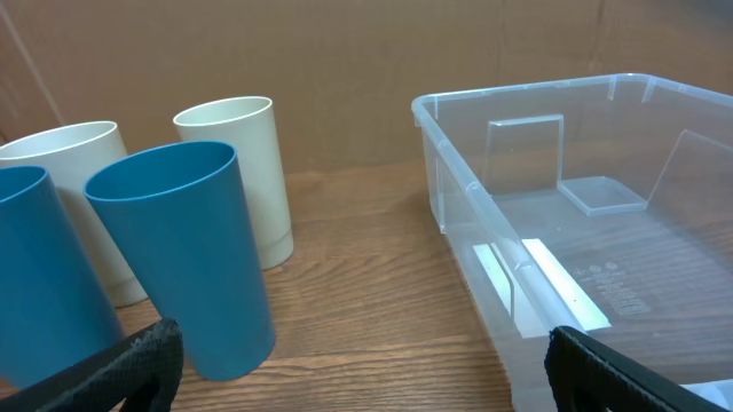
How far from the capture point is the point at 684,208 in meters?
0.39

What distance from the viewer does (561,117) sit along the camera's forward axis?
0.43 meters

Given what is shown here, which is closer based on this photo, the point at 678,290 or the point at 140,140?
the point at 678,290

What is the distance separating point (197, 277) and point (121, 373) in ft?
0.56

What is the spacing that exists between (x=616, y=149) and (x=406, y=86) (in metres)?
0.29

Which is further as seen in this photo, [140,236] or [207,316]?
[207,316]

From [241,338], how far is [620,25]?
645 millimetres

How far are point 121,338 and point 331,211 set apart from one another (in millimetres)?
268

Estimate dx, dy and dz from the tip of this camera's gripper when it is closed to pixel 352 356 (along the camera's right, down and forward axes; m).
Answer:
(-0.012, 0.084, 0.196)

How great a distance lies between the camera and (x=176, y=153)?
0.27 meters

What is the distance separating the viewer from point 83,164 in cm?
29.9

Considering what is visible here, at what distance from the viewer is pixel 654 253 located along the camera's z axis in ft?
1.16

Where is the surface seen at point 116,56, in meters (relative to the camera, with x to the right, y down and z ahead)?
(-0.352, -0.210, 0.513)

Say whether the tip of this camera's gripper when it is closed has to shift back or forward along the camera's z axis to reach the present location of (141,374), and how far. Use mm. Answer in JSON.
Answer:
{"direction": "back", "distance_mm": 17}

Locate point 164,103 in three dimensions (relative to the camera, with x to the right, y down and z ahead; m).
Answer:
(-0.305, -0.155, 0.551)

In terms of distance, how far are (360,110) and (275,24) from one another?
0.550 feet

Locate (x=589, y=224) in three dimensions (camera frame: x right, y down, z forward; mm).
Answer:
(242, 19, 406)

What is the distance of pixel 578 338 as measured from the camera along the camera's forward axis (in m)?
0.08

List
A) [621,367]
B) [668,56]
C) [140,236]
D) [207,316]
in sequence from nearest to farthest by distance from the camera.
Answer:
[621,367] → [140,236] → [207,316] → [668,56]

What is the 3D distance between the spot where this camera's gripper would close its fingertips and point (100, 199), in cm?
18.4

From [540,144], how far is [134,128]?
58.1 centimetres

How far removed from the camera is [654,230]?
386 millimetres

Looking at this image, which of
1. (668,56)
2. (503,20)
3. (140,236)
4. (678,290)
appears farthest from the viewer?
(668,56)

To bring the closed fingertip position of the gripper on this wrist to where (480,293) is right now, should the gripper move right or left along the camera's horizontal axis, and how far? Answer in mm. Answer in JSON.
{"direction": "right", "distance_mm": 89}

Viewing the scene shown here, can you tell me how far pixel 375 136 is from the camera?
0.60m

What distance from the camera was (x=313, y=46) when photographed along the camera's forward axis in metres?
0.53

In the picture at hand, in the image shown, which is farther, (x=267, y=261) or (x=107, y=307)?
(x=267, y=261)
